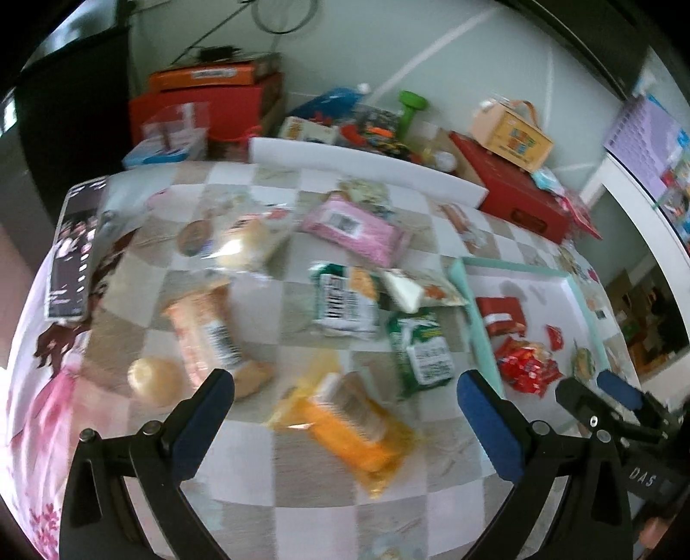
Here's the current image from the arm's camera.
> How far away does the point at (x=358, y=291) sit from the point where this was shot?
The point at (x=358, y=291) sits about 9.2 in away.
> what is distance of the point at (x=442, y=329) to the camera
I'd say 10.4 in.
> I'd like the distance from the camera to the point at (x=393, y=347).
9.4 in from the camera.
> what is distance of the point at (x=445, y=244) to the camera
The camera is 13.2 in from the point at (x=445, y=244).
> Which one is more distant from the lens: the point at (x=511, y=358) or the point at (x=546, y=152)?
Farther: the point at (x=546, y=152)
